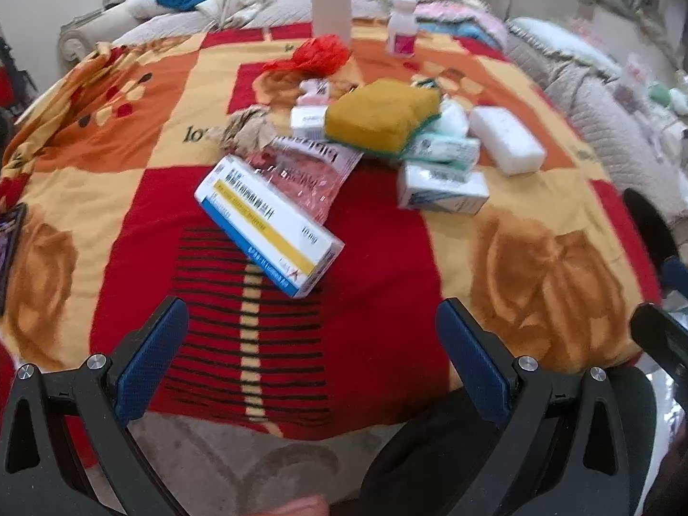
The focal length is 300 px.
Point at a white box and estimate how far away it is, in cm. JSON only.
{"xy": [293, 249], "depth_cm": 18.0}
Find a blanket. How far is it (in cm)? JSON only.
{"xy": [551, 267], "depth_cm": 18.8}
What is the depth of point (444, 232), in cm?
21.5
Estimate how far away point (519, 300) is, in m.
0.17
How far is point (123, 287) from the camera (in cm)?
19.6
